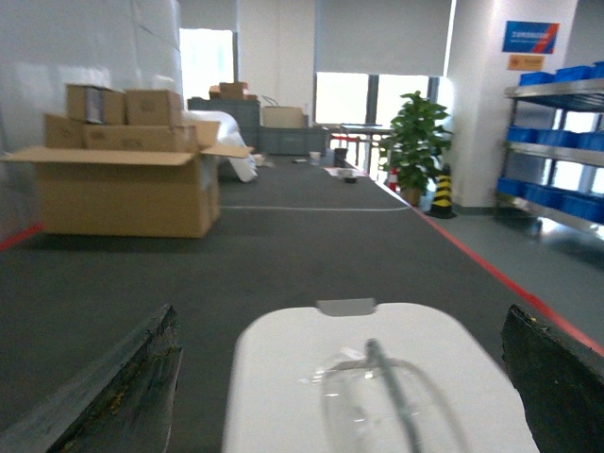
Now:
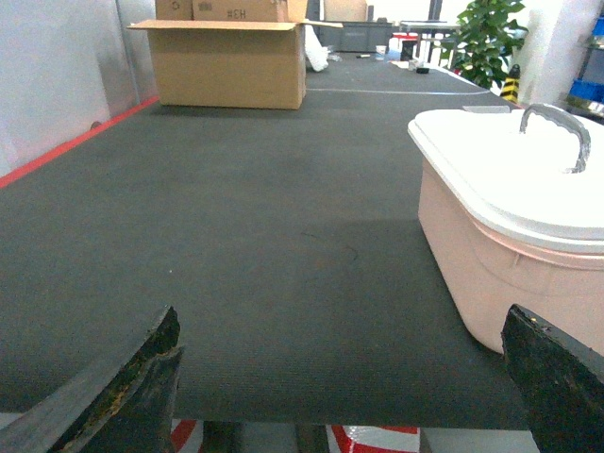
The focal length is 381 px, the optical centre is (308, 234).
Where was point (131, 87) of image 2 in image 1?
[13, 214]
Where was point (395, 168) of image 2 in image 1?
hidden
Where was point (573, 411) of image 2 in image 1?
on the gripper
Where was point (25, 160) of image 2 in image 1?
out of view
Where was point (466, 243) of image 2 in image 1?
out of view
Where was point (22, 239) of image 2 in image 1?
out of view
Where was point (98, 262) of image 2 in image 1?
out of view
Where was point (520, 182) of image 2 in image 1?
out of view
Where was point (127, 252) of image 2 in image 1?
out of view
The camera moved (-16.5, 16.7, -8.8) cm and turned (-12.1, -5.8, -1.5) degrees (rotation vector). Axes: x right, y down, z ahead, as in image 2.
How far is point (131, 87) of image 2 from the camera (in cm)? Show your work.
Match in image 1: (13, 214)
Lens distortion: small
Corrected for the turn = (13, 214) rotated by (12.1, 5.8, 1.5) degrees = (63, 128)
Shift in x = 63 - 131 = -68 px
Pixels from centre = 63 - 308 = -245 px
Depth = (focal length * move right - pixels from centre * move ahead) / shift = (381 * (-16.5) - (-245) * (-8.8)) / (-68) = (-6286.5 - 2156) / (-68) = -8442.5 / (-68) = 124.2 cm
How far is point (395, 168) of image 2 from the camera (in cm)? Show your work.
Match in image 1: hidden, so can't triangulate
Depth by eye: about 79.4 cm
